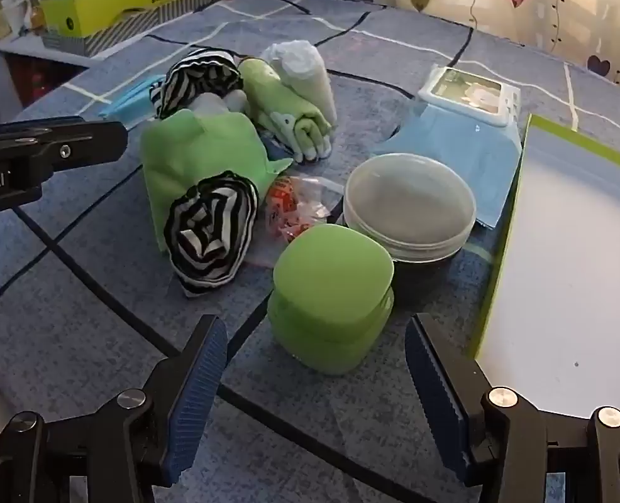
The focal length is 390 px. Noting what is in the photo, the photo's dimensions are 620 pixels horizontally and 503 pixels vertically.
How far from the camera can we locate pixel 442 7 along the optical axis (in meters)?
0.53

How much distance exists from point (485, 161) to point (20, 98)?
127.9 cm

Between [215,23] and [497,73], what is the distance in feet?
1.38

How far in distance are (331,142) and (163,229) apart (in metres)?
0.16

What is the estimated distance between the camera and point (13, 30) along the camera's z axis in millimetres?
696

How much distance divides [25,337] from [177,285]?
111 mm

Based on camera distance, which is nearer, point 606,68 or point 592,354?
point 592,354

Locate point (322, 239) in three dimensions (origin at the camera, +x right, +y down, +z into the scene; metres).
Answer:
(0.006, -0.005, 0.174)

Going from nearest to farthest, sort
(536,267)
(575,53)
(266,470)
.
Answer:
(266,470), (536,267), (575,53)

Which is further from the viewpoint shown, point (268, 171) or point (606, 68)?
point (606, 68)

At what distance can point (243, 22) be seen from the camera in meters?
0.51

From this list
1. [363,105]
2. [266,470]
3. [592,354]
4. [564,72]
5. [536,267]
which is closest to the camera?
[266,470]

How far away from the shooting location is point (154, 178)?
232 mm

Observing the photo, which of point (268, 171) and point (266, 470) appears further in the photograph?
point (268, 171)

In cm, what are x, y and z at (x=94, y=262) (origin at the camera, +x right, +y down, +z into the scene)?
(-14.7, 1.0, 23.5)

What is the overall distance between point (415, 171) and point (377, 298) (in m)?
0.09

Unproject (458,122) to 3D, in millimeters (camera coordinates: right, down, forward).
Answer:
(93, -79, 220)

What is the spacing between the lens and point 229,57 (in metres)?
0.24

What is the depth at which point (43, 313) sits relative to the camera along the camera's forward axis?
8.12 inches

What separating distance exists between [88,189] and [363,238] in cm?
23.7

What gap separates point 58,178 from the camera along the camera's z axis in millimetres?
290

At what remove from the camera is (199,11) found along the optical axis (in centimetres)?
55.1

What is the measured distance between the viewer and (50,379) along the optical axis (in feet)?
0.59
